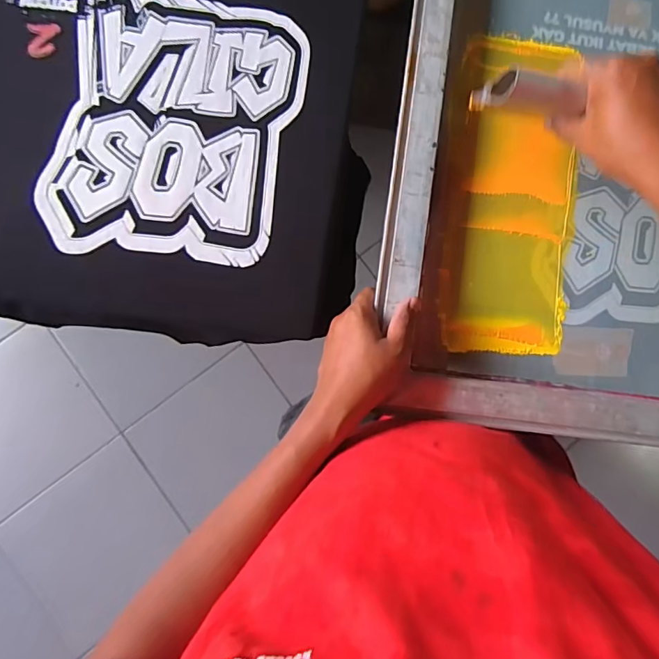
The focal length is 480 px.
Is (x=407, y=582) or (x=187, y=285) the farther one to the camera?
(x=187, y=285)

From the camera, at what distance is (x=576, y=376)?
0.46 metres

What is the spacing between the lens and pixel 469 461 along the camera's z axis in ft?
1.19

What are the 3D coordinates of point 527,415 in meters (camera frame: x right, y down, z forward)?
(0.186, 0.075, 0.441)

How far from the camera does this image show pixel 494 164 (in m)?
0.45

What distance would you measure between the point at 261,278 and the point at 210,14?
0.905 feet

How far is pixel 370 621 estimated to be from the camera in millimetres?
265

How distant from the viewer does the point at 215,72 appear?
462 mm

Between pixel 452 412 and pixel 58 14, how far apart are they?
0.55 meters

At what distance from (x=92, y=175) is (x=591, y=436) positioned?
1.761 ft

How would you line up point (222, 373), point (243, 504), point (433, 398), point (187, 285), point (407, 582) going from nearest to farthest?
point (407, 582), point (243, 504), point (433, 398), point (187, 285), point (222, 373)

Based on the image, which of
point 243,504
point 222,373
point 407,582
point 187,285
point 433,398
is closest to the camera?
point 407,582

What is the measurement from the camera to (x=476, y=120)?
44.5cm

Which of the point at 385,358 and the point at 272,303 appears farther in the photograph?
the point at 272,303

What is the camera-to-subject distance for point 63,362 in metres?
1.43

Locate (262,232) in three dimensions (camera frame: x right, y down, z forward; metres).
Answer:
(-0.062, -0.099, 0.470)

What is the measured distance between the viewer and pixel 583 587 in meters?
0.26

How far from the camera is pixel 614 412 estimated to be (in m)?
0.43

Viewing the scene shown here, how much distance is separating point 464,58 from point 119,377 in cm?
125.9

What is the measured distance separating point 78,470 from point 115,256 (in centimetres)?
114.3

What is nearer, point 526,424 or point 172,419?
point 526,424

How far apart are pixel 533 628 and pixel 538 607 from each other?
11mm

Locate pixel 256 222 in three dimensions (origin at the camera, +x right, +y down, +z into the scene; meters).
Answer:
(-0.068, -0.109, 0.471)
